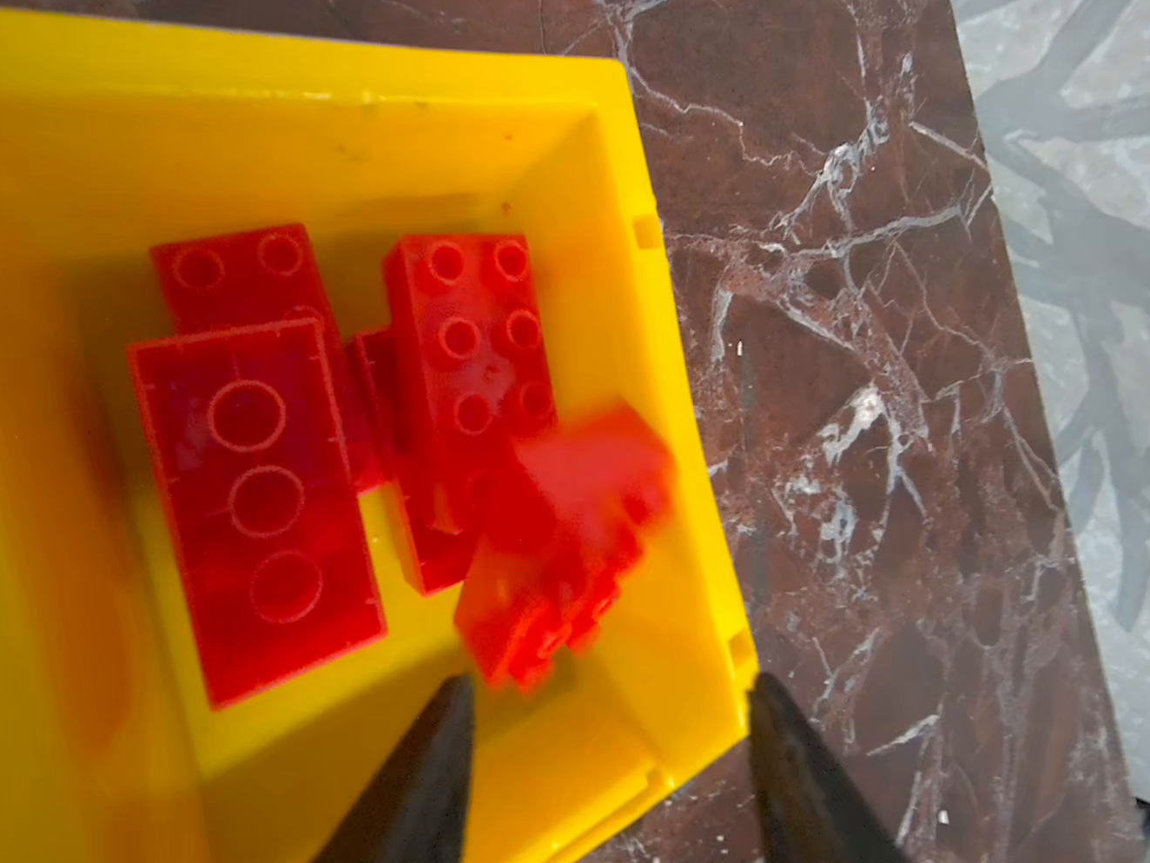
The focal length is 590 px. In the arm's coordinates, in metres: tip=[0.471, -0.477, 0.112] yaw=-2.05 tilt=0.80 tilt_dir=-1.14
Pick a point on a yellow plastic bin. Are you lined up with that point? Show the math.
Yellow plastic bin: at (1, 149)
Going straight down, the gripper lands at: (438, 605)
Gap right in the image ≈ -0.083 m
Gap up in the image ≈ 0.079 m
Image right, in the arm's axes = (cos(yaw), sin(yaw)) = (cos(-2.05), sin(-2.05)) = (-0.461, -0.887)
Image up, in the arm's axes = (-sin(yaw), cos(yaw)) = (0.887, -0.461)
Move = gap right × image right + gap up × image up = -0.083 × (-0.461, -0.887) + 0.079 × (0.887, -0.461) = (0.108, 0.037) m
Target = tip + move = (0.471, -0.477) + (0.108, 0.037) = (0.579, -0.440) m
Length of the move = √(0.108² + 0.037²) = 0.114 m
Lined up (within 0.02 m)? 0.114 ≥ 0.02, so no
